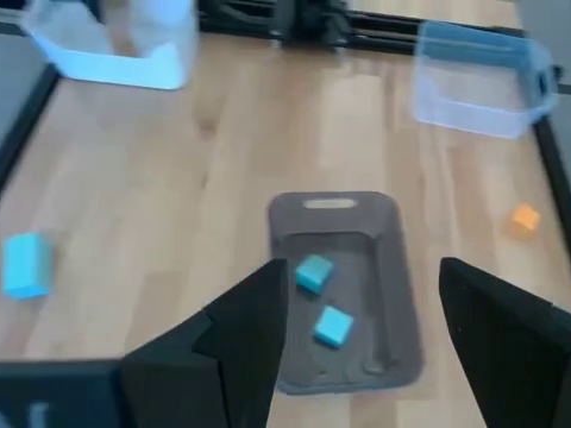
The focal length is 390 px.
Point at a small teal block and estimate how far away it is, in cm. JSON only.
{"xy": [26, 269], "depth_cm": 39.8}
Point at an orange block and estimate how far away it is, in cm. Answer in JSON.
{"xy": [526, 218], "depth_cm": 49.6}
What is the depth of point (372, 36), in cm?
64.6
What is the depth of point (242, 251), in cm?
46.5
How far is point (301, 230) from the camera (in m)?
0.478
